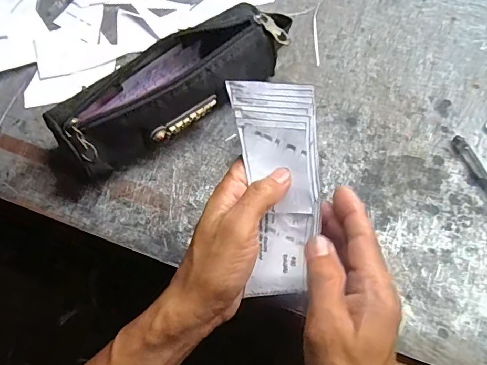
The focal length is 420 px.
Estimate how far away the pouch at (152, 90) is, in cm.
38.7
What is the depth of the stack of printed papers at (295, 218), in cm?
30.5
